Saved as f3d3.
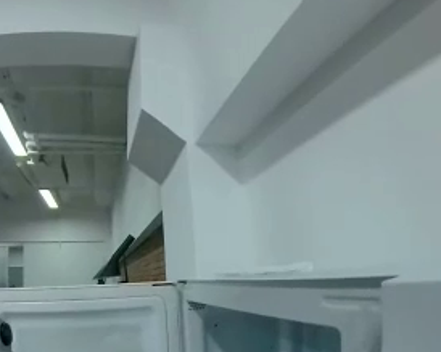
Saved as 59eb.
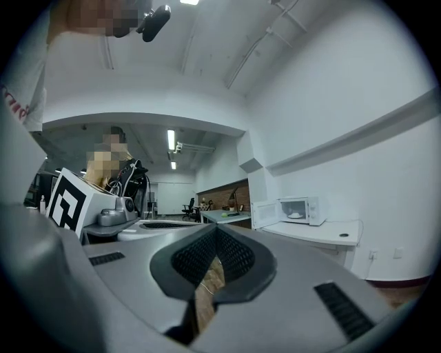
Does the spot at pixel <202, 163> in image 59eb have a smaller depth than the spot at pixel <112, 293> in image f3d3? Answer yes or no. no
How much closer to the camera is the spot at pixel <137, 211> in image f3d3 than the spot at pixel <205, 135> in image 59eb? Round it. 112 centimetres
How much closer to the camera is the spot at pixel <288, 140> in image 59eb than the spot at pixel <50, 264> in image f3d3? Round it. 297 centimetres
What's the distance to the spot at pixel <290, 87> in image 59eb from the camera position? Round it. 99 centimetres
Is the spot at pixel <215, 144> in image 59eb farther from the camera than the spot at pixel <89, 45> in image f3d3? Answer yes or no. yes
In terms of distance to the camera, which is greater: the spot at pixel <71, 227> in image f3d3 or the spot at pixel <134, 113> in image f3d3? the spot at pixel <71, 227> in image f3d3
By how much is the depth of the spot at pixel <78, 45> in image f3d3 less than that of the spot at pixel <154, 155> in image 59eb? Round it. 393 centimetres
